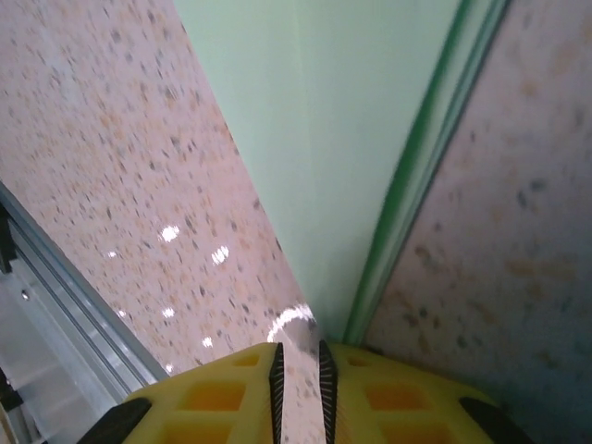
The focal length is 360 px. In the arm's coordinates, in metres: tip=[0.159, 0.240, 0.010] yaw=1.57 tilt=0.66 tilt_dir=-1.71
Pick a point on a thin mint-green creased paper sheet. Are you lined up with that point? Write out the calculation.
Thin mint-green creased paper sheet: pixel (319, 83)
Spot straight below the gripper: (315, 348)
Gap right in the picture ≈ 0.001 m
Gap up in the picture ≈ 0.066 m
Picture right, in the arm's axes = (cos(yaw), sin(yaw)) = (cos(1.57), sin(1.57)) = (0.001, 1.000)
Picture up, in the arm's axes = (-sin(yaw), cos(yaw)) = (-1.000, 0.001)
Move = gap right · picture right + gap up · picture up = 0.001 · (0.001, 1.000) + 0.066 · (-1.000, 0.001) = (-0.066, 0.001) m
Target = tip + move = (0.159, 0.240) + (-0.066, 0.001) = (0.093, 0.241) m
Length of the move = √((-0.066)² + 0.001²) = 0.066 m
Lined up (within 0.02 m)? 0.066 ≥ 0.02, so no
